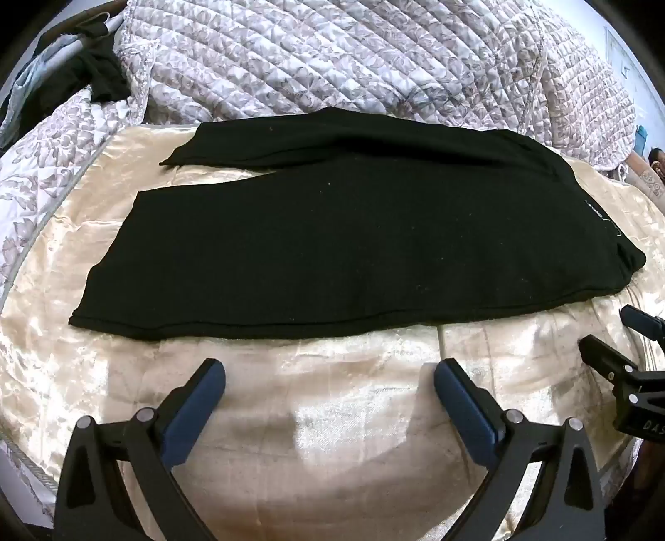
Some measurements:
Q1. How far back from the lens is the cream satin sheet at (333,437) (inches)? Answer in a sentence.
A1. That's 3.5 inches.

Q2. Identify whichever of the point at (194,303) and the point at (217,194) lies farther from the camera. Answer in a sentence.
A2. That would be the point at (217,194).

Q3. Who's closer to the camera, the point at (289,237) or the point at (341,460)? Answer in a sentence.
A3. The closer one is the point at (341,460).

